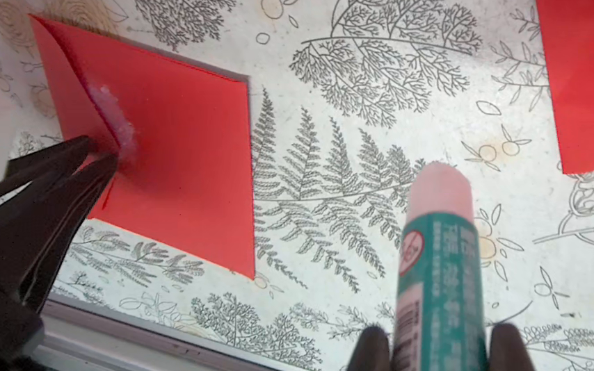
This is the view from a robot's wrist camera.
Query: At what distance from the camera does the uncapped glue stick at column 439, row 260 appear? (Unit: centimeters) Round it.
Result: The uncapped glue stick at column 439, row 260 sits about 9 cm away.
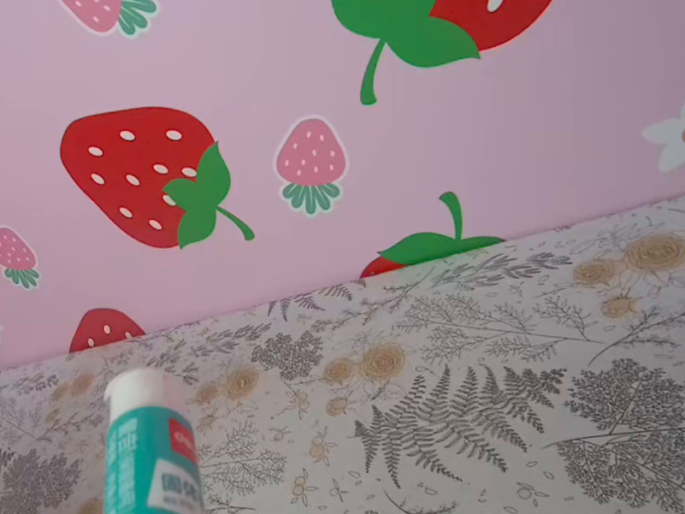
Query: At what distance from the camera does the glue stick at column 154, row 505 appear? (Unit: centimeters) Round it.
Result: The glue stick at column 154, row 505 sits about 9 cm away.
